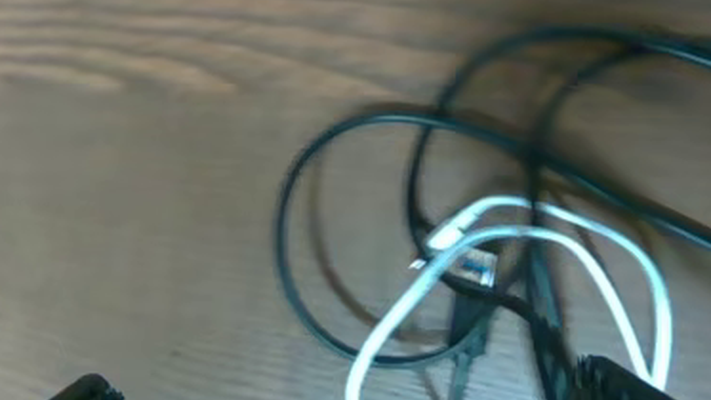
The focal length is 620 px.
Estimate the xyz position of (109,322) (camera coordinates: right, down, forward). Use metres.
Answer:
(-0.115, 0.057, 0.287)

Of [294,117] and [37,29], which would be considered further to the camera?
[37,29]

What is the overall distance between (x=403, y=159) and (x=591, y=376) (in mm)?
164

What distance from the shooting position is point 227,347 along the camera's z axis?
26.8cm

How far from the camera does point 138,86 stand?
289mm

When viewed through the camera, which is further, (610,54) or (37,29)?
(37,29)

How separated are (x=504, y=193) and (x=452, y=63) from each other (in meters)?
0.055

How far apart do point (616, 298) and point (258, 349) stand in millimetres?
143

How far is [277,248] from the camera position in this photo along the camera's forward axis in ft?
0.860

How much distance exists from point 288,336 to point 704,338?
0.505 feet

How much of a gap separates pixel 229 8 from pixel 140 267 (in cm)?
12.6

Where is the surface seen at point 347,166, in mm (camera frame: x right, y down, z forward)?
(-3, -14, 255)

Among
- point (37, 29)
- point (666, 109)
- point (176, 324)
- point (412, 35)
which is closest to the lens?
point (666, 109)

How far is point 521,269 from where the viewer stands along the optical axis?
23.3 centimetres

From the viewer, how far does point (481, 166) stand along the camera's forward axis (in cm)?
23.9

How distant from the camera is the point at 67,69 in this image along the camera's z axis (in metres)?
0.303

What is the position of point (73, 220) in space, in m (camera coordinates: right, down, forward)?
(-0.137, 0.010, 0.297)

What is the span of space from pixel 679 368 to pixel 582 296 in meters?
0.039

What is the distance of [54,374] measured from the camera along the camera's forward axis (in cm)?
29.5

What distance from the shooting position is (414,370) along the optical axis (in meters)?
0.243

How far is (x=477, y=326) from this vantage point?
23.6cm

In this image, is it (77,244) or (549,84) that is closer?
(549,84)

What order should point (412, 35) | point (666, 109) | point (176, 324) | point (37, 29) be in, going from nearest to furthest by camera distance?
point (666, 109), point (412, 35), point (176, 324), point (37, 29)
